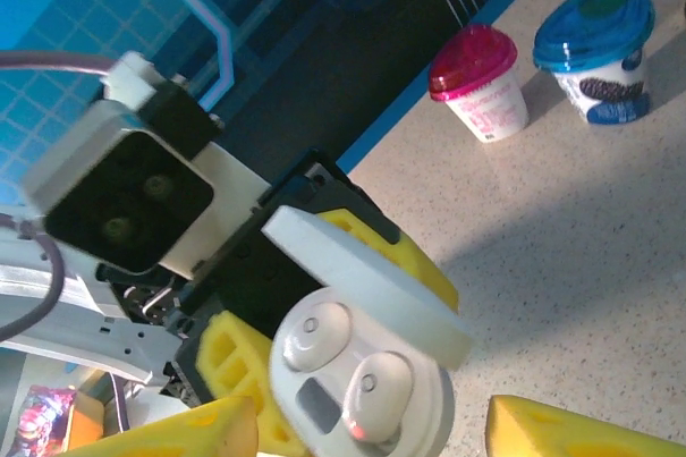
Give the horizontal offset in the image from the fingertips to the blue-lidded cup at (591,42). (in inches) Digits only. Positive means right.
+7.6
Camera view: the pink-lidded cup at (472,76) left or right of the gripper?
right
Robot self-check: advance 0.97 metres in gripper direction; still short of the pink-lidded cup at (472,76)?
no
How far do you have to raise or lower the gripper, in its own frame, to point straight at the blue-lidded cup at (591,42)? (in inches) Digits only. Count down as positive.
-2.7
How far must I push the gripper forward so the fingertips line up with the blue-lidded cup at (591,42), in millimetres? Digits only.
353
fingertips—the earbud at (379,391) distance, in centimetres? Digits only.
1.1
